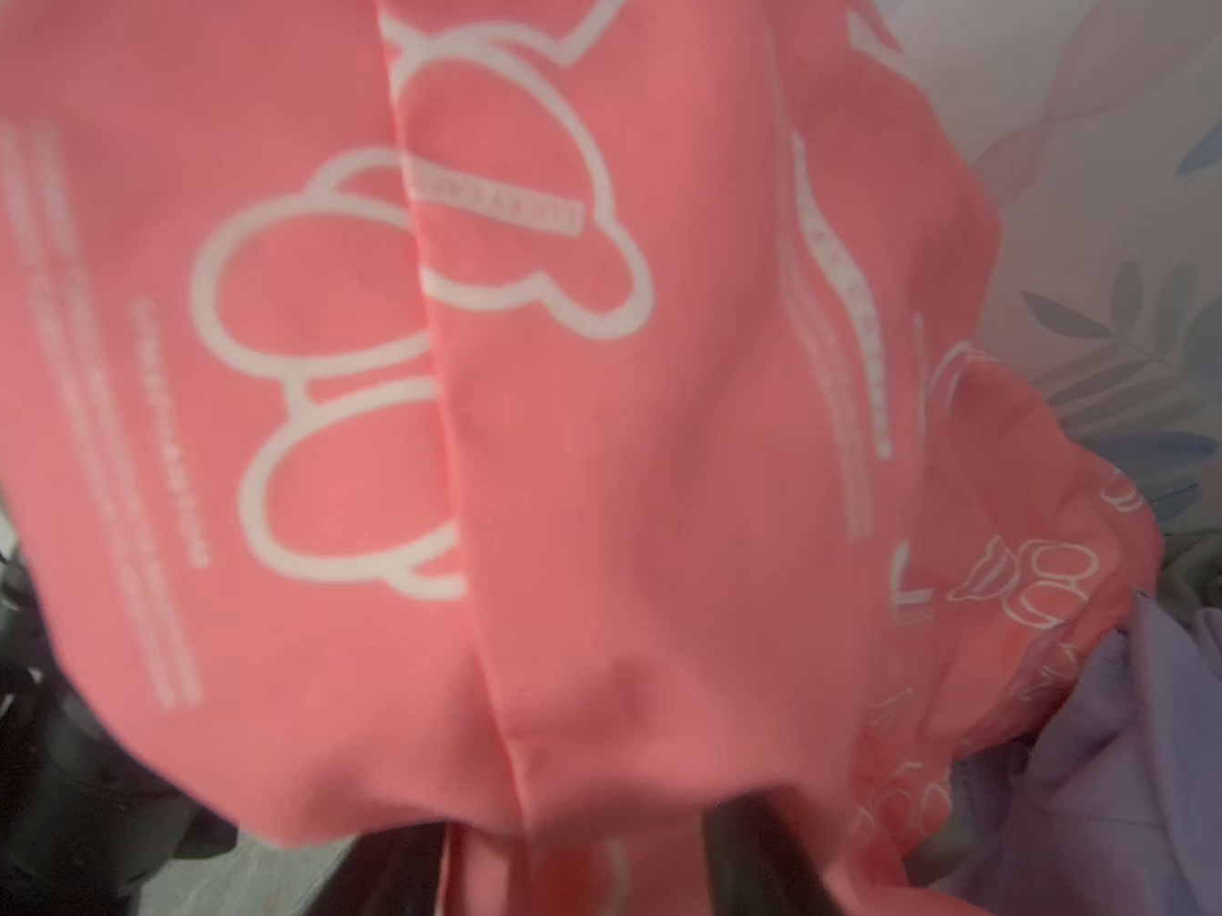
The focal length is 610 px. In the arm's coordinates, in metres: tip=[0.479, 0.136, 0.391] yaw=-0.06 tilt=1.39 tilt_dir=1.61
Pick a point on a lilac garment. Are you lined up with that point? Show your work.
Lilac garment: at (1211, 844)
Going straight down, the gripper lands at: (566, 793)
Offset right in the picture ≈ 0.145 m
Offset up in the picture ≈ 0.052 m, after correcting for the viewing angle (in raw pixels, the point is below the landing spot)
Picture right, in the arm's axes = (cos(yaw), sin(yaw)) = (cos(-0.06), sin(-0.06)) = (0.998, -0.060)
Picture up, in the arm's axes = (-sin(yaw), cos(yaw)) = (0.060, 0.998)
Move = offset right × picture right + offset up × picture up = 0.145 × (0.998, -0.060) + 0.052 × (0.060, 0.998) = (0.148, 0.043) m
Goal = tip + move = (0.479, 0.136) + (0.148, 0.043) = (0.627, 0.179) m
Distance to move = √(0.148² + 0.043²) = 0.154 m
Lined up (within 0.02 m)? 0.154 ≥ 0.02, so no
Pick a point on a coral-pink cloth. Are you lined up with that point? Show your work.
Coral-pink cloth: at (415, 560)
Going straight down, the gripper lands at: (566, 793)
Offset right in the picture ≈ 0.007 m, after correcting for the viewing angle (in raw pixels, the point is left of the landing spot)
Offset up in the picture ≈ 0.004 m
Picture right, in the arm's axes = (cos(yaw), sin(yaw)) = (cos(-0.06), sin(-0.06)) = (0.998, -0.060)
Picture up, in the arm's axes = (-sin(yaw), cos(yaw)) = (0.060, 0.998)
Move = offset right × picture right + offset up × picture up = 0.007 × (0.998, -0.060) + 0.004 × (0.060, 0.998) = (0.007, 0.004) m
Goal = tip + move = (0.479, 0.136) + (0.007, 0.004) = (0.486, 0.140) m
Distance to move = √(0.007² + 0.004²) = 0.008 m
Lined up (within 0.02 m)? 0.008 < 0.02, so yes
